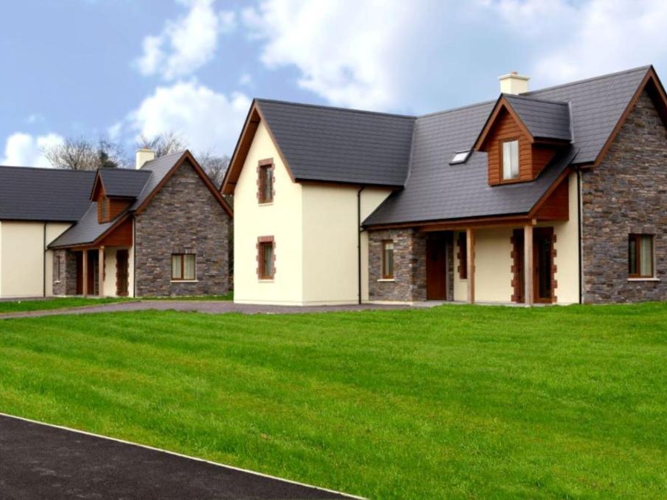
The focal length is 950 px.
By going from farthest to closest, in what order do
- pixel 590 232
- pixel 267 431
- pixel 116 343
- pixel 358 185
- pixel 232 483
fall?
pixel 358 185
pixel 590 232
pixel 116 343
pixel 267 431
pixel 232 483

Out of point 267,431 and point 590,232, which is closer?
point 267,431

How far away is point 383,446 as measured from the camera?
1059 centimetres

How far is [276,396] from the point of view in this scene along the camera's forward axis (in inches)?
519

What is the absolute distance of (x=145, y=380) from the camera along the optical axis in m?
14.4

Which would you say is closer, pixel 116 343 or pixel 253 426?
pixel 253 426

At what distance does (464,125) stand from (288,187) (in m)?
6.47

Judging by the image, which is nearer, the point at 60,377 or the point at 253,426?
the point at 253,426

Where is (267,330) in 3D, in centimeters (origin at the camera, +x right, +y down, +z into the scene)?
(-140, 170, 2003)

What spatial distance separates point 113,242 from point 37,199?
9.13 m

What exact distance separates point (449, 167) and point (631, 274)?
276 inches

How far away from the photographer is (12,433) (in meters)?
10.8

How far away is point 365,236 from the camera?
32129 mm

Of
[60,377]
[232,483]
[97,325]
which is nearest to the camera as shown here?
[232,483]

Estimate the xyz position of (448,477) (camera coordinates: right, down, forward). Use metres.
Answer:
(1.15, 2.27, 9.47)

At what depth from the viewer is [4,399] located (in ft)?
43.1

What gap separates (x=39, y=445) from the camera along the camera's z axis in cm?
1018

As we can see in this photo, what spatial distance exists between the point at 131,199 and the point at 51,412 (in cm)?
3100

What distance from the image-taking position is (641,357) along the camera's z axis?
52.0 feet

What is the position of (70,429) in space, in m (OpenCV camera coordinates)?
(-3.09, 2.12, 11.13)

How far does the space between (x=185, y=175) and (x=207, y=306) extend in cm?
1439

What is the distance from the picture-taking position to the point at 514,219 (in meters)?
26.2

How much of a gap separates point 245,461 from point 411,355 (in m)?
6.67
